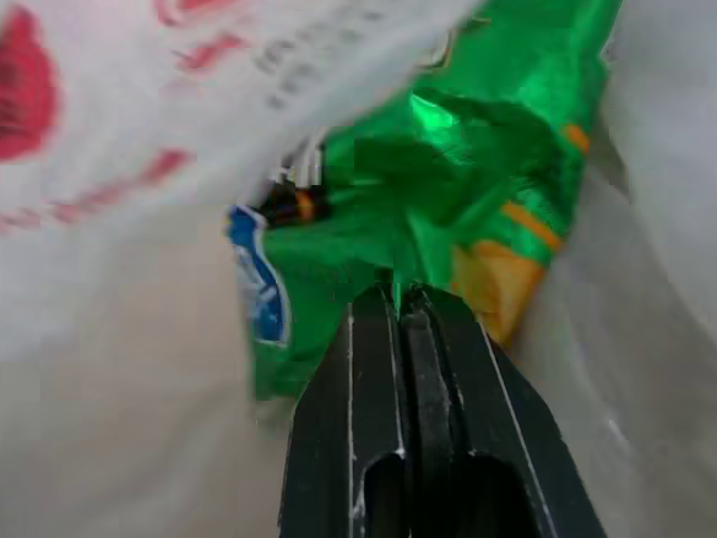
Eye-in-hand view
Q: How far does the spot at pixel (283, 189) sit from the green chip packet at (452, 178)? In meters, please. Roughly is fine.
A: 0.04 meters
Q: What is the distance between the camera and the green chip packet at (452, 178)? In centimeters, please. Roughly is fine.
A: 11 centimeters
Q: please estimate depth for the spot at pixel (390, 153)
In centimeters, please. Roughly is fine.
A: 11 centimeters
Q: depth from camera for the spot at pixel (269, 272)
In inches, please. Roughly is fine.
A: 5 inches
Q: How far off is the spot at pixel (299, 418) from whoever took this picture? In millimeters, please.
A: 64 millimeters
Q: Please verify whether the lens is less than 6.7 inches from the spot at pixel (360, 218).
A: yes
